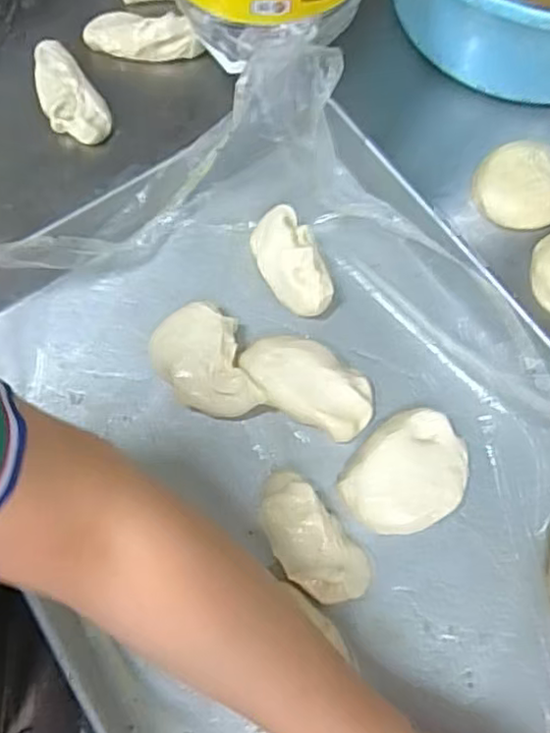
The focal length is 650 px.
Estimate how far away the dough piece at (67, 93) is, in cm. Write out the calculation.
Endpoints: (35, 46), (104, 142)
Physical span ~ 10.7 cm
Span in pixels = sqrt((104 - 35)**2 + (142 - 46)**2) = 118 px
Depth = focal length * physical span / span in pixels = 650 * 10.7 / 118 = 58.9 cm
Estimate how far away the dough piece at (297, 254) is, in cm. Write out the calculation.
Endpoints: (270, 209), (318, 318)
Physical span ~ 9.6 cm
Span in pixels = sqrt((318 - 270)**2 + (318 - 209)**2) = 119 px
Depth = focal length * physical span / span in pixels = 650 * 9.6 / 119 = 52.4 cm
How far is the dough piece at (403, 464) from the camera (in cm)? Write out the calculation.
Endpoints: (337, 484), (468, 483)
Physical span ~ 9.5 cm
Span in pixels = sqrt((468 - 337)**2 + (484 - 483)**2) = 131 px
Depth = focal length * physical span / span in pixels = 650 * 9.5 / 131 = 47.1 cm
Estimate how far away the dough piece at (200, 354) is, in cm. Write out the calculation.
Endpoints: (187, 304), (229, 420)
Physical span ~ 9.5 cm
Span in pixels = sqrt((229 - 187)**2 + (420 - 304)**2) = 123 px
Depth = focal length * physical span / span in pixels = 650 * 9.5 / 123 = 50.2 cm
